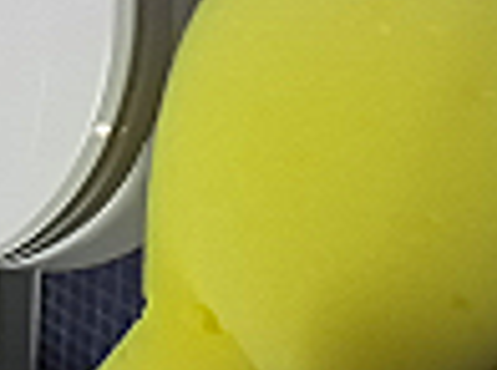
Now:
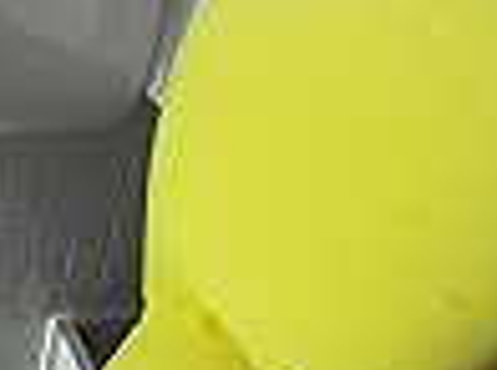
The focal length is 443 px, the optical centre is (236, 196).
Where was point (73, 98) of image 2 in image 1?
out of view
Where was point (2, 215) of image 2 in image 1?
out of view
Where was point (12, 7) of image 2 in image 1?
out of view
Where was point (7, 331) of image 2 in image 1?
out of view
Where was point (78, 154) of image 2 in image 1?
out of view
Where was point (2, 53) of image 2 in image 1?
out of view
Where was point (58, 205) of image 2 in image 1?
out of view
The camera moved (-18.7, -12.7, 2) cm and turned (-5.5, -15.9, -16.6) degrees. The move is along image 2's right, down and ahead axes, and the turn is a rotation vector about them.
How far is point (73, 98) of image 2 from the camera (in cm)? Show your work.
Match in image 1: out of view, so can't triangulate
Depth ≈ 53.7 cm
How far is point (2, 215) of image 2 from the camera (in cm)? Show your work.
Match in image 1: out of view, so can't triangulate
Depth ≈ 76.9 cm
